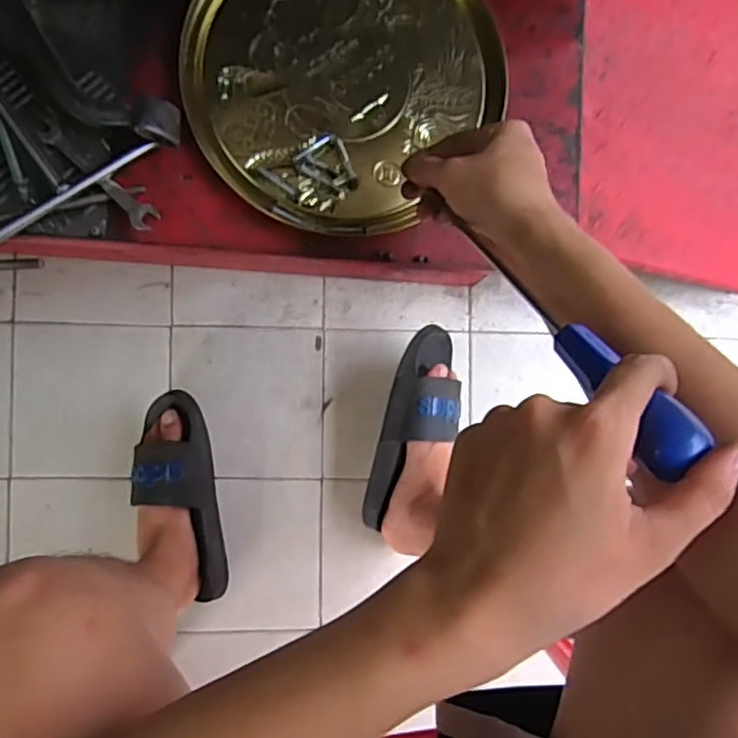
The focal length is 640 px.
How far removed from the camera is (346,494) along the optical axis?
83.4cm

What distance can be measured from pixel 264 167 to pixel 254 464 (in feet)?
1.376

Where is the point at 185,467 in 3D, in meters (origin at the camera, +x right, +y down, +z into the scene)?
(-0.213, 0.115, 0.716)

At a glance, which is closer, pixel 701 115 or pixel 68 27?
pixel 68 27

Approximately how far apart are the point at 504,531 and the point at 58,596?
0.711 ft

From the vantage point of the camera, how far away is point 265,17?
548 millimetres

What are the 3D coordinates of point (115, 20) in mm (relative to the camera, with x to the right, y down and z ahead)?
(-210, -284, 537)

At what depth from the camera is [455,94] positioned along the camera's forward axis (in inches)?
22.16

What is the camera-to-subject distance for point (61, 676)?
271 millimetres

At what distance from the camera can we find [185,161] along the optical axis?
0.526m

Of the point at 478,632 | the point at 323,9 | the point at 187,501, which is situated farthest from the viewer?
the point at 187,501

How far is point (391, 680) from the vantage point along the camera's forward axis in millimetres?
227

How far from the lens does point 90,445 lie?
796 millimetres

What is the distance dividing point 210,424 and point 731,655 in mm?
643

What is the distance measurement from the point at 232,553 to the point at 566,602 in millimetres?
644

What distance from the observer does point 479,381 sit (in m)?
0.873

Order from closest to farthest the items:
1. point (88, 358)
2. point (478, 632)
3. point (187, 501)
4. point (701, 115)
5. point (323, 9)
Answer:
point (478, 632) < point (323, 9) < point (187, 501) < point (88, 358) < point (701, 115)

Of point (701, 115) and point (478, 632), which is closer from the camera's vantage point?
point (478, 632)

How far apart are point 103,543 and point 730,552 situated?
0.709 meters

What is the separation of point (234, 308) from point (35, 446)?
31.4 cm

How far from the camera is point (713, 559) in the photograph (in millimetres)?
311

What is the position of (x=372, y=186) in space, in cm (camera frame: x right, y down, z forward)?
(0.2, -14.8, 54.1)

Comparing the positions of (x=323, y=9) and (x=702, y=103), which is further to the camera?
(x=702, y=103)
